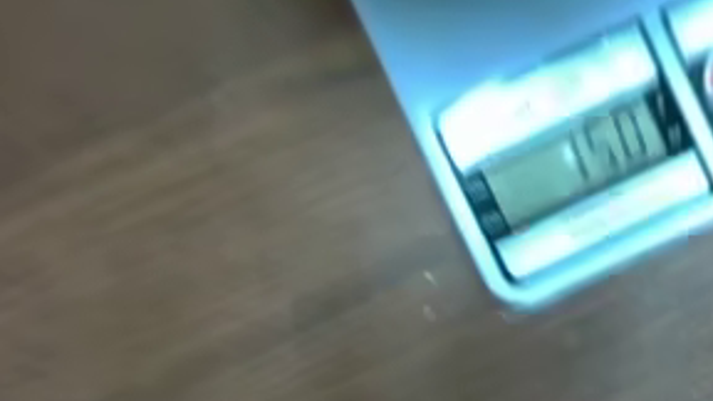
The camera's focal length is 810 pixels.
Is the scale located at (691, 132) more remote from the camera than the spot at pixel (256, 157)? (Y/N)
N
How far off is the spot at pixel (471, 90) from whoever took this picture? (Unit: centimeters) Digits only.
23.5
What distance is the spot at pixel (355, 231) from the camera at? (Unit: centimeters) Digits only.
26.1
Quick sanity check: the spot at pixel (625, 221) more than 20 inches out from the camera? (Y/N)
N
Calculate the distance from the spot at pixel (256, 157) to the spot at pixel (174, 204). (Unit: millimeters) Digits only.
30
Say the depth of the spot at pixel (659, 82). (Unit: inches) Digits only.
8.8
